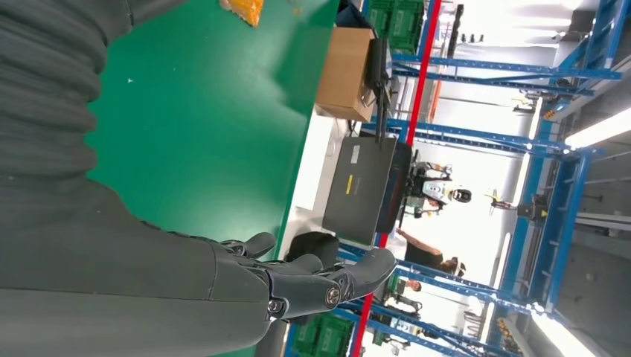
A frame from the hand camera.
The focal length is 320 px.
Of point x=318, y=323 and point x=365, y=42, which lies nearer to the camera?
=> Comparing how far point x=318, y=323 and point x=365, y=42 are from the camera, the nearer is point x=365, y=42.
What's the distance to point x=344, y=97 from the camera position?
=> The camera depth at point x=344, y=97 is 85.2 cm.
the depth at point x=404, y=33?
=> The distance between the lens and point x=404, y=33 is 237.1 cm.
Distance of point x=318, y=323 relative to point x=404, y=33?
=> The 3D distance between point x=404, y=33 and point x=318, y=323 comes to 237.9 cm.
